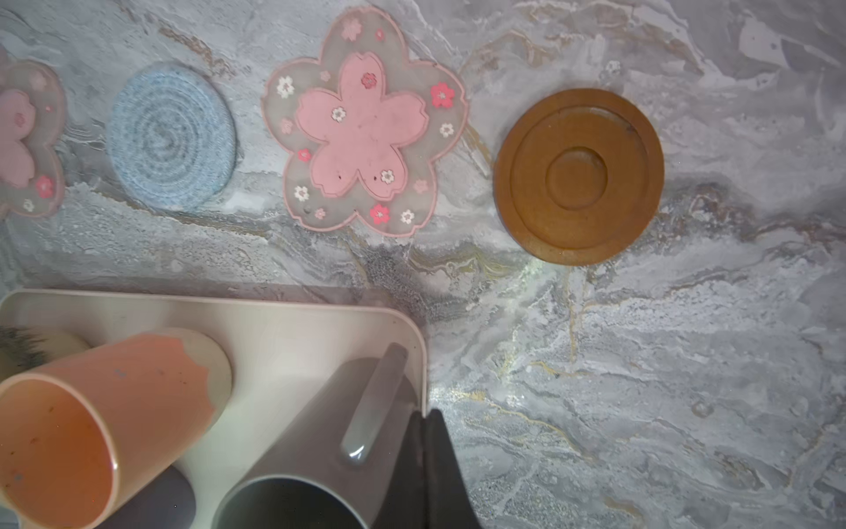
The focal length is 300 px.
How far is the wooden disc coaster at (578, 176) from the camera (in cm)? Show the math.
Actual size ≈ 10.9 cm
Opposite edges: (520, 118), (638, 236)
Apparent size = sqrt((638 - 520)^2 + (236 - 118)^2) = 167 px
Distance from the camera = focal length * actual size / apparent size = 300 * 10.9 / 167 = 19.6 cm
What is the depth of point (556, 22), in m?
0.20
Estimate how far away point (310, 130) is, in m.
0.23
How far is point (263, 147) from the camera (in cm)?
23.3
